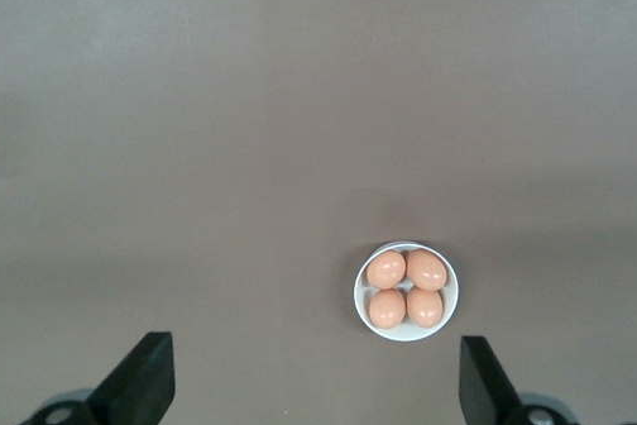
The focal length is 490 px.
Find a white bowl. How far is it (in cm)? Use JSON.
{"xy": [407, 330], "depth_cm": 56.2}
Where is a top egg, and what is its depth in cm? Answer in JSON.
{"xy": [388, 267], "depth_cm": 54.7}
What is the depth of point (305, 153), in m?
0.567
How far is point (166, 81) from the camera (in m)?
0.551
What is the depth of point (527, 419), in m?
0.104
